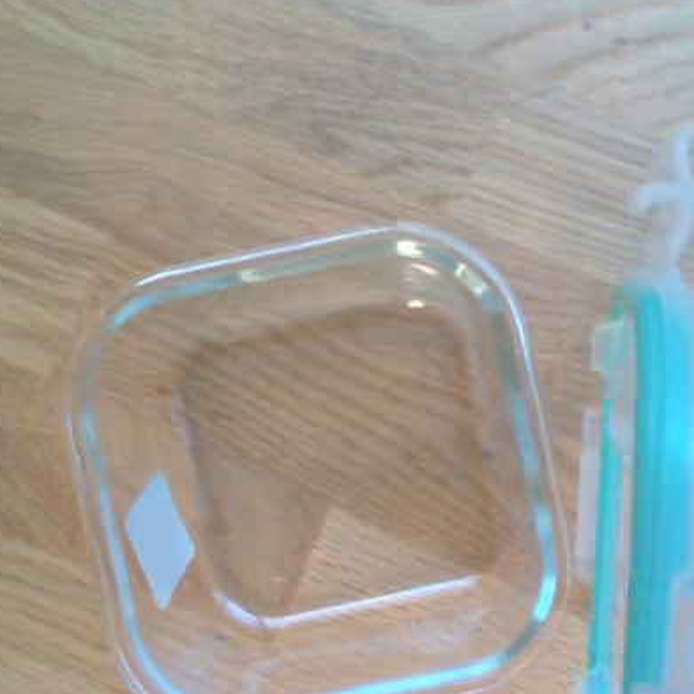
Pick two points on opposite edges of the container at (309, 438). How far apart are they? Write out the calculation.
Physical size ≈ 15.0 cm
Edges: (89, 527), (544, 436)
Size in pixels = √((544 - 89)² + (527 - 436)²) = 464 px
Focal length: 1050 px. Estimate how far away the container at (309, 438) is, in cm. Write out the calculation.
Depth = focal length · physical size / size in pixels = 1050 · 15.0 / 464 = 33.9 cm
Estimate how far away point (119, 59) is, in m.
0.35
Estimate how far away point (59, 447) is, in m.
0.35
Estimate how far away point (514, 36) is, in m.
0.34
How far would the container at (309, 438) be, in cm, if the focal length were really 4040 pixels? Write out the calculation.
Depth = focal length · physical size / size in pixels = 4040 · 15.0 / 464 = 130.6 cm
